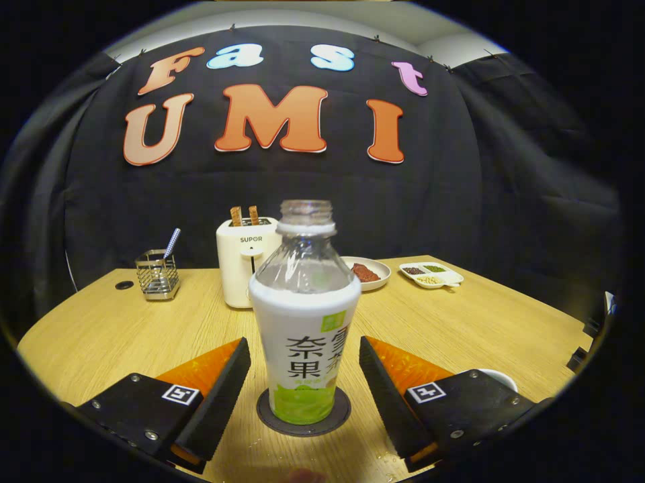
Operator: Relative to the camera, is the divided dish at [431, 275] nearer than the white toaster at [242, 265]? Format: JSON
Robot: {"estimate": false}
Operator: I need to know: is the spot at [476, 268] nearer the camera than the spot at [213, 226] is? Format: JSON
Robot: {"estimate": false}
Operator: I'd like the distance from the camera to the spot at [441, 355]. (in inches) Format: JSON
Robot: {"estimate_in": 9.1}
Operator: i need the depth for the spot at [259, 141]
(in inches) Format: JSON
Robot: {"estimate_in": 22.0}
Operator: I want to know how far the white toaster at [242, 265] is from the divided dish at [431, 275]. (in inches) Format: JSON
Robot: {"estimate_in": 17.8}
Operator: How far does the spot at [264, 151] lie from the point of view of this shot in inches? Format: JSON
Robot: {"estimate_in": 22.5}
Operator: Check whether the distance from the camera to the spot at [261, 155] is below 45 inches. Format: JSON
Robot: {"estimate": true}
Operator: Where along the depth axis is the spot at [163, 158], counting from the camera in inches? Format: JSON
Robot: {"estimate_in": 19.5}
